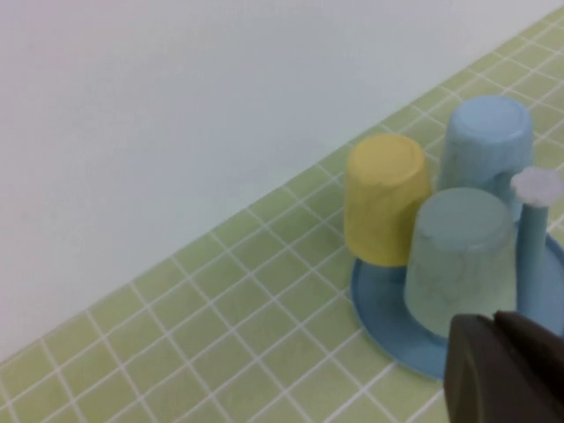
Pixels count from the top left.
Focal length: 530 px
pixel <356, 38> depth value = 52 cm
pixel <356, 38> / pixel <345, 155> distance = 13 cm
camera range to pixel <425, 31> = 57 cm
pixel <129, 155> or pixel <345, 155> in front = Pixel <129, 155>
